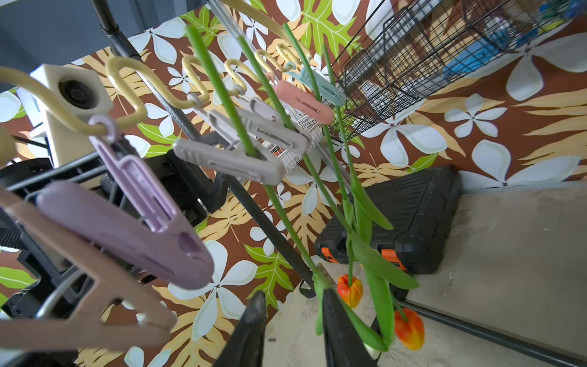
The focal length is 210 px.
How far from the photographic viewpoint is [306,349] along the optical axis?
18.85 inches

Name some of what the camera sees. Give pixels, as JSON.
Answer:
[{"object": "grey clothespin", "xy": [228, 158]}]

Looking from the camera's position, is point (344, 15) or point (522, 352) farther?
point (344, 15)

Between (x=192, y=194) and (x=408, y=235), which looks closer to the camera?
(x=192, y=194)

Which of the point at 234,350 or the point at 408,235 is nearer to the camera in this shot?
the point at 234,350

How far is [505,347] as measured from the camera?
0.263m

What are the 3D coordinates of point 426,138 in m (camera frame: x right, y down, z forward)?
(0.345, -0.106, 0.528)

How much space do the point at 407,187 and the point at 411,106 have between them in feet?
0.624

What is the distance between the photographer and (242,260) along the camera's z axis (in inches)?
27.57

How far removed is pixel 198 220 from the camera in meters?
0.203

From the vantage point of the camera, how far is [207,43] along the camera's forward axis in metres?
0.745

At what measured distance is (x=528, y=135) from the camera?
38.3 centimetres

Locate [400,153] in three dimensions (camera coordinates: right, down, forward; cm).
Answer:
(32.4, -8.1, 61.4)

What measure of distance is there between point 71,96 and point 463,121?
2.000ft

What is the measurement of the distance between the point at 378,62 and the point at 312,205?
0.508m

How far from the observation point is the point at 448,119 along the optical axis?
0.463m

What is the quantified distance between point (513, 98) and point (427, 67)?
15.2 centimetres

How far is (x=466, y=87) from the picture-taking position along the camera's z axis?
1.330ft
